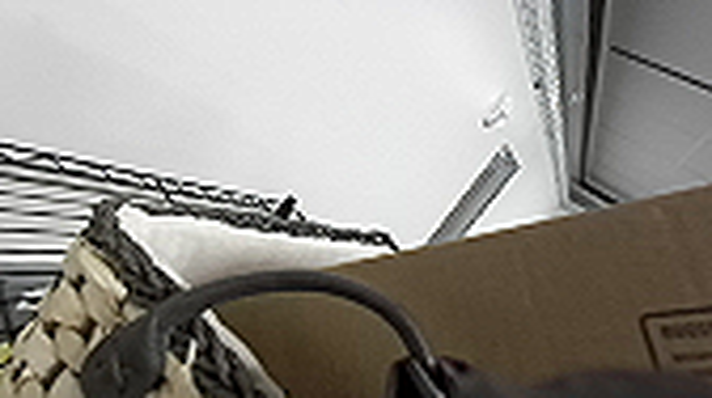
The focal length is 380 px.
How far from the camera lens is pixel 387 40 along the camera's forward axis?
0.82 m

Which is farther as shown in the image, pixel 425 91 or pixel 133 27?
pixel 425 91

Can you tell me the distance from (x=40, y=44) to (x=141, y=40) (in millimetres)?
115

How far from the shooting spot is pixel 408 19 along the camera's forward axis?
83.1cm

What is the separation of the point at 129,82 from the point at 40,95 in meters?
0.10

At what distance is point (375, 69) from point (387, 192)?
14.64 inches

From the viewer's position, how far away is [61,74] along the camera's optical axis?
47.7 centimetres

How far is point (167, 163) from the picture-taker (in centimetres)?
62.4

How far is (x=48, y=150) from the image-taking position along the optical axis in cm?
50.3

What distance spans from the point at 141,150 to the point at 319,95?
34.6 cm

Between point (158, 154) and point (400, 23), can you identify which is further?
point (400, 23)

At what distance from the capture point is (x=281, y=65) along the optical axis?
2.234ft

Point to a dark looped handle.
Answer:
(281, 281)

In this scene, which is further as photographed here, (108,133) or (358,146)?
(358,146)

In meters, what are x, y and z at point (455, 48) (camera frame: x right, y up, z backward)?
(0.273, 0.421, -0.991)

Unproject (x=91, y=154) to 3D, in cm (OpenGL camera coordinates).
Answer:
(-37.3, 7.9, -54.2)

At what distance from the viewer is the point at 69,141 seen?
51.6 cm

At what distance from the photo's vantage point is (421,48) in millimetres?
903
